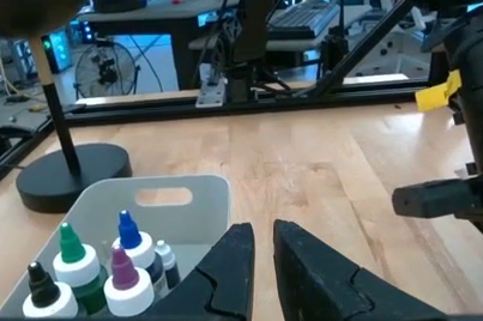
* **distance from camera to the grey tray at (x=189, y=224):** 39.4 cm.
* **left-right and up-down from the gripper's centerline to the white cap at (x=131, y=301):** 6.3 cm left; 9.4 cm down.
* **forward gap from fingertips along the tool axis to the white cap at (x=131, y=301):** 8.5 cm.
* **lateral correction for the grey tray:** 4.5 cm left.
